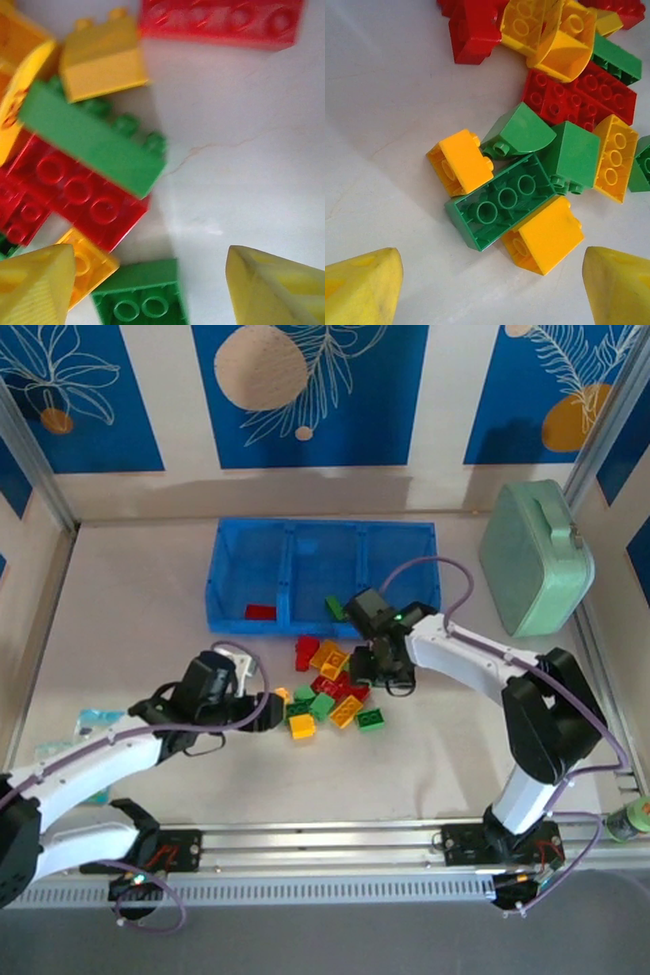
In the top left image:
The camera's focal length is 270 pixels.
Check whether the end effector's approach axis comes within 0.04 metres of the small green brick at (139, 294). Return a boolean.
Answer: False
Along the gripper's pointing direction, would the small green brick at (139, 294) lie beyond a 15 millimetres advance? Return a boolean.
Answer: True
